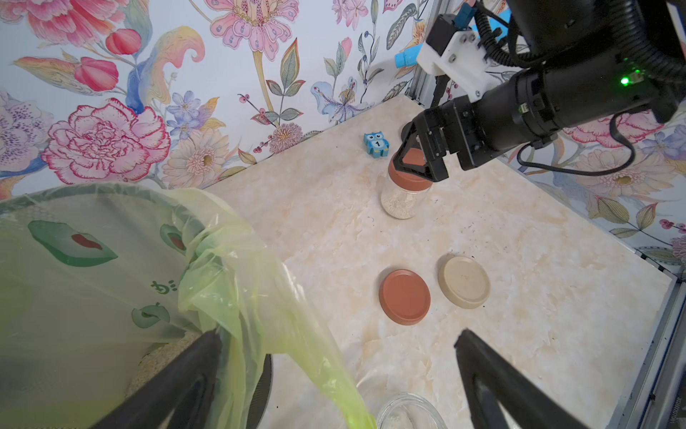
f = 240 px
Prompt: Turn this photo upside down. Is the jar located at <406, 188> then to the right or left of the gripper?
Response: left

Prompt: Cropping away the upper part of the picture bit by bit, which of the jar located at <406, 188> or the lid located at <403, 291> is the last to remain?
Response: the lid

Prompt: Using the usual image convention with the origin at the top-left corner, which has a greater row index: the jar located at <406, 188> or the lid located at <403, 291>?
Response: the lid

